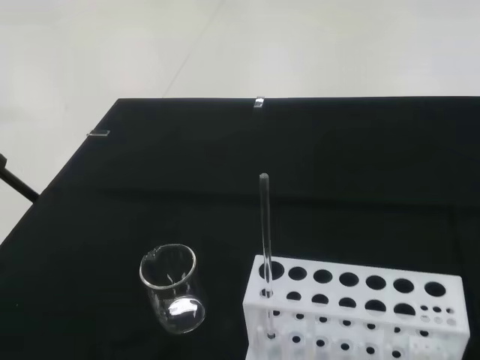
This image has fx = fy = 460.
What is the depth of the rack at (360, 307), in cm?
47.2
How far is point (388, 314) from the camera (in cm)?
47.0
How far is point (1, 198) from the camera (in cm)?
89.9
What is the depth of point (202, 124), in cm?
96.3
